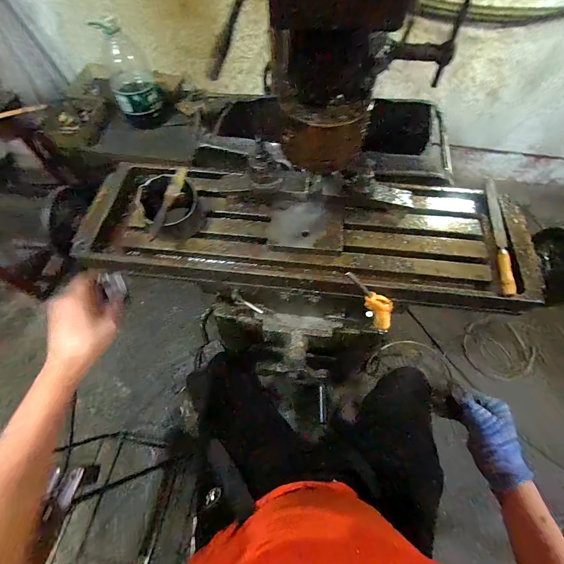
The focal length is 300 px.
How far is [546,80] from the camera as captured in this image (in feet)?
4.141

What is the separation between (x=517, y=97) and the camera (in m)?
1.343

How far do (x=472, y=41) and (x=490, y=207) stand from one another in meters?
1.120

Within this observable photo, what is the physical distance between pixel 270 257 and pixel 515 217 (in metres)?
0.464

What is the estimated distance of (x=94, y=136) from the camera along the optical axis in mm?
1393

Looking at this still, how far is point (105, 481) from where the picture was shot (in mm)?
1081

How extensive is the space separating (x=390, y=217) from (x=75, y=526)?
139.4 cm

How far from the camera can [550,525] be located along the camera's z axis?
12.68 inches

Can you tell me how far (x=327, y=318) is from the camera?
2.109ft

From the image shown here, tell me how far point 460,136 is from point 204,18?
1386 mm

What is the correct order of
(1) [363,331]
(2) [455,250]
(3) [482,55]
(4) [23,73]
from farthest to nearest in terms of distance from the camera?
(4) [23,73] → (3) [482,55] → (1) [363,331] → (2) [455,250]

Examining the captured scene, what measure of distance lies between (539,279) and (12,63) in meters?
2.304

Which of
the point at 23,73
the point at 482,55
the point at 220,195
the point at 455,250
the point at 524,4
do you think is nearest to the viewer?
the point at 455,250

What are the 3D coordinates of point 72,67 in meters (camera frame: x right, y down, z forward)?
(-1.095, -1.121, 1.549)

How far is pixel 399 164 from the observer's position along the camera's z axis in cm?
59.3

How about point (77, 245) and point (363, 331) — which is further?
point (363, 331)

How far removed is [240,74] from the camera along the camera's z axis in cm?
148.8

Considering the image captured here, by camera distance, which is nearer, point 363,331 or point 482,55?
point 363,331

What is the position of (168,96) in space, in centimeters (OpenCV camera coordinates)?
(-50.7, -82.9, 132.3)

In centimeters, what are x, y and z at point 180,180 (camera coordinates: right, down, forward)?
(-17.9, -17.8, 52.0)

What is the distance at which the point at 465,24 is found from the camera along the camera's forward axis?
118.2cm

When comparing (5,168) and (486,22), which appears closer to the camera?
(486,22)

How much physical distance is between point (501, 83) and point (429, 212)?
1.238 metres
